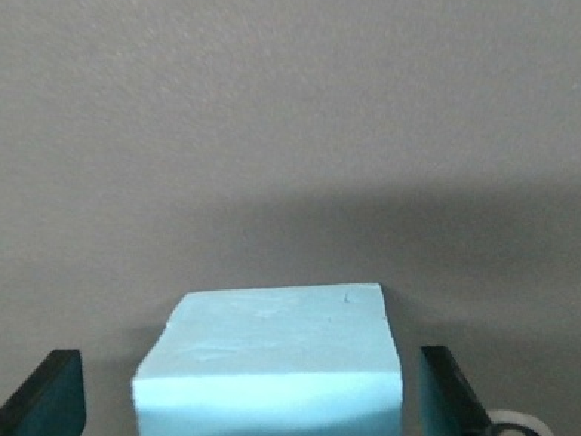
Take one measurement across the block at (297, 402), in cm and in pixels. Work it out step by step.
True span ~ 5.9 cm
Opposite edges: (136, 407), (401, 399)
Span in the image = sqrt((401 - 136)**2 + (407 - 399)**2) = 265 px
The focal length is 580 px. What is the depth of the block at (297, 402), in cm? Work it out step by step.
Depth = focal length * true span / span in the image = 580 * 5.9 / 265 = 12.9 cm
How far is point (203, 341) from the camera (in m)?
0.145
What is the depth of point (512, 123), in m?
0.172
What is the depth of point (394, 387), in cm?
12.3
